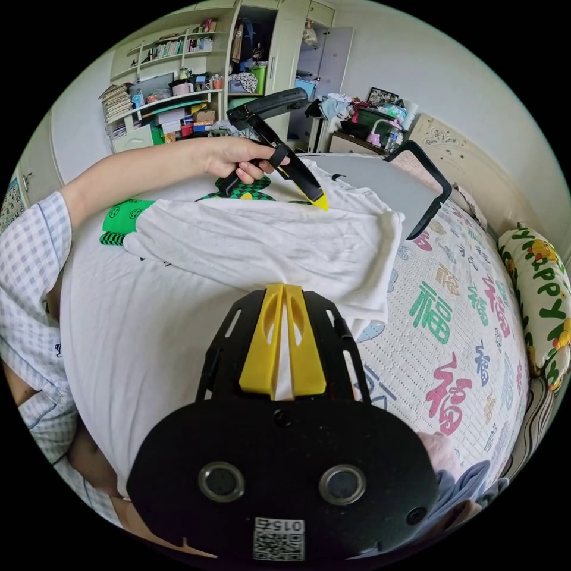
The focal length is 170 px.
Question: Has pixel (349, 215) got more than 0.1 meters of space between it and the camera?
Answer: Yep

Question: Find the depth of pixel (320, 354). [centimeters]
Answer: Approximately 7.0 centimeters.

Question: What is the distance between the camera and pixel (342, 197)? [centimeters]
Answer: I'd say 35.6 centimeters.

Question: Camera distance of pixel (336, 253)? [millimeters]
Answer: Maybe 248 millimeters.

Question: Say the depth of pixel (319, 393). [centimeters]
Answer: I'd say 5.6 centimeters.

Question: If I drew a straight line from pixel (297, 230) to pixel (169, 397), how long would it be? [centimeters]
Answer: Just about 28.4 centimeters.

